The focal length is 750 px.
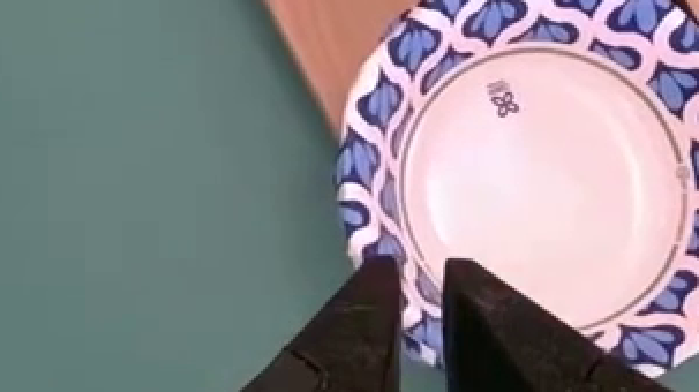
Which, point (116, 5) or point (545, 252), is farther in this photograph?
point (116, 5)

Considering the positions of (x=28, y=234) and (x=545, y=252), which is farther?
(x=28, y=234)

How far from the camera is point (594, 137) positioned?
0.347 metres

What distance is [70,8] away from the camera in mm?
401

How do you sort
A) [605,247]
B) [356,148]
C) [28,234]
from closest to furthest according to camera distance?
[356,148], [605,247], [28,234]

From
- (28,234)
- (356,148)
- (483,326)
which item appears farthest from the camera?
(28,234)

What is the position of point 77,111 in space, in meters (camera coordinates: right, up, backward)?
(-0.144, 0.045, -0.397)

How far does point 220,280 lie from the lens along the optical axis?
0.400 m

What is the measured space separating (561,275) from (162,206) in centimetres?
20.5

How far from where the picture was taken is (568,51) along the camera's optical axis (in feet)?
1.127

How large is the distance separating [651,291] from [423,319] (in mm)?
111

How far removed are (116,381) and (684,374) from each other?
1.013ft

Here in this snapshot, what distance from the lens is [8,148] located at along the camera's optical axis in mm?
391

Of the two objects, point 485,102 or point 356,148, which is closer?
point 356,148

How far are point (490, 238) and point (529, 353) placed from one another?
0.266 meters

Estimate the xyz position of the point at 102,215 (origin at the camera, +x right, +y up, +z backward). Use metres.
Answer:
(-0.129, -0.010, -0.395)

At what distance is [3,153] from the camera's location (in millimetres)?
390

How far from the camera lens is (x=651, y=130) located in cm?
34.3

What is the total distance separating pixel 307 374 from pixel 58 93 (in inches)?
14.38

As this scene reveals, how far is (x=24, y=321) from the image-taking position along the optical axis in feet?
1.263

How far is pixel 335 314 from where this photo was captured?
0.086 m

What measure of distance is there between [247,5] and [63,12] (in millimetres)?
98

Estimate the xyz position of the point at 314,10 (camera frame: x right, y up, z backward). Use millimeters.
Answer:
(-17, 93, -374)
